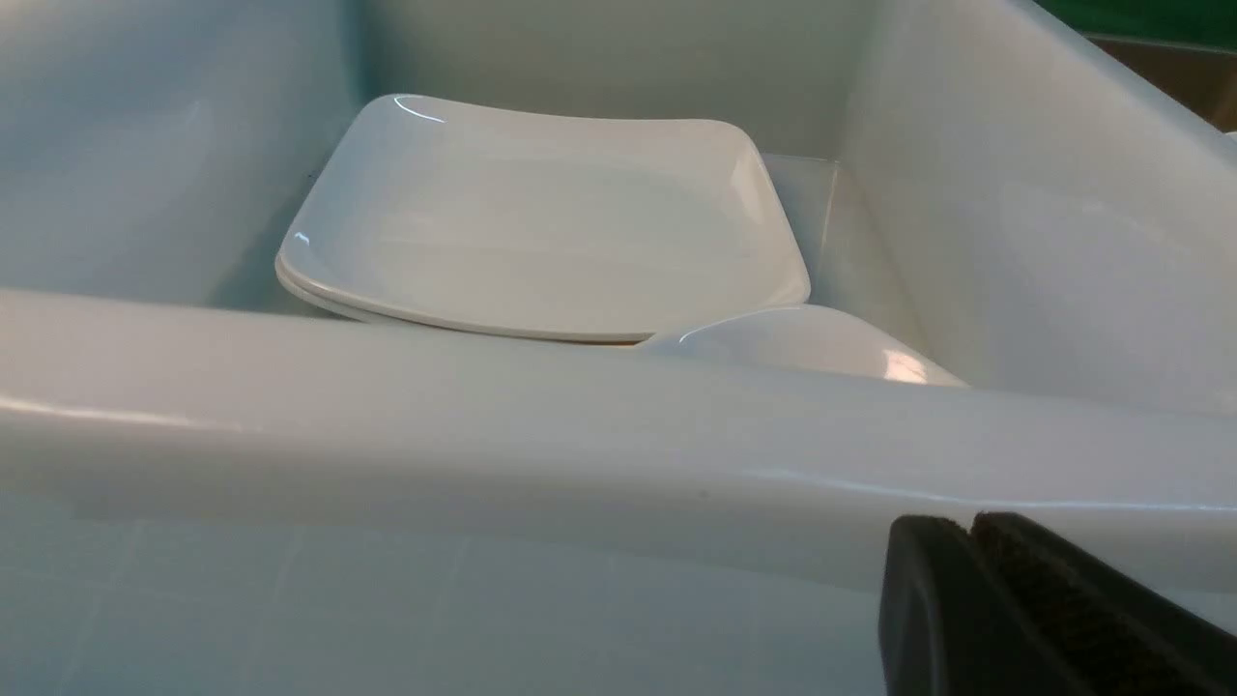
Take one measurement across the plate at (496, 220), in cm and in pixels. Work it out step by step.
True size ≈ 23.6 cm
Opposite edges: (304, 202), (794, 243)
Size in the image = √((794 - 304)² + (243 - 202)²) = 492 px
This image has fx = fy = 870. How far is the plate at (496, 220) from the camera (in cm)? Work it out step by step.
Depth = focal length × true size / size in the image = 870 × 23.6 / 492 = 41.7 cm
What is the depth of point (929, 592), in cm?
9.8
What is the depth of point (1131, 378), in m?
0.273
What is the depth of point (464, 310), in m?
0.377
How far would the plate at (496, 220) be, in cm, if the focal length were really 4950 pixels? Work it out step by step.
Depth = focal length × true size / size in the image = 4950 × 23.6 / 492 = 237.4 cm
